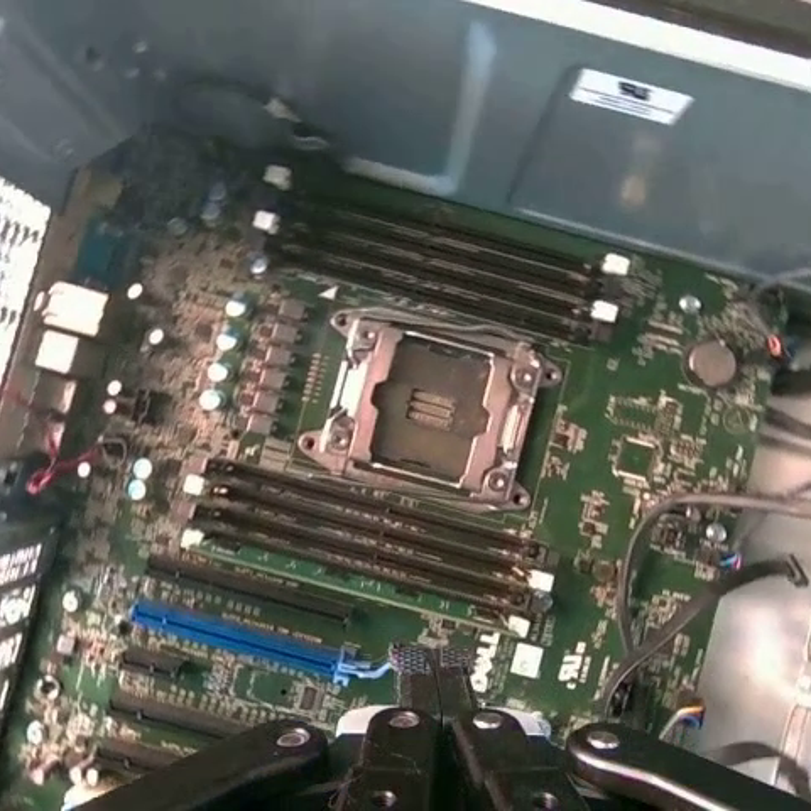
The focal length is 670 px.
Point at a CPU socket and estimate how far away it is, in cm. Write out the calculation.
Location: (433, 397)
Opposite edges: (336, 384), (525, 432)
Span in pixels = √((525 − 336)² + (432 − 384)²) = 195 px
Real span ≈ 8.4 cm
Distance = focal length × real span / span in pixels = 670 × 8.4 / 195 = 28.9 cm
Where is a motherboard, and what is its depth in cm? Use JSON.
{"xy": [392, 414], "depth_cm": 29.0}
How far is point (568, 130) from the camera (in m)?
0.214
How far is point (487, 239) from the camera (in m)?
0.292
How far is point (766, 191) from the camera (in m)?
0.218
